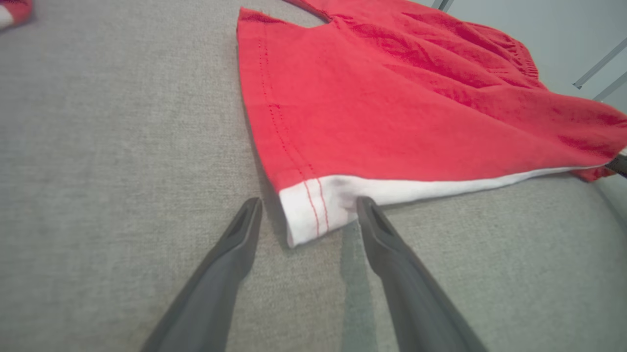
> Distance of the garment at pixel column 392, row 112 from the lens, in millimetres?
Somewhere near 150 mm.
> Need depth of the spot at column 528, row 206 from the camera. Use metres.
Looks like 0.158 m.
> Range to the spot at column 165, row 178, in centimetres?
Close to 9.5 cm.
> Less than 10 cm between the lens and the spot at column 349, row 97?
No
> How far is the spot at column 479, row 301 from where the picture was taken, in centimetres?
Approximately 10.9 cm.
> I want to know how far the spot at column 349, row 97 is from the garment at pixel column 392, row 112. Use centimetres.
Roughly 2.8 cm.
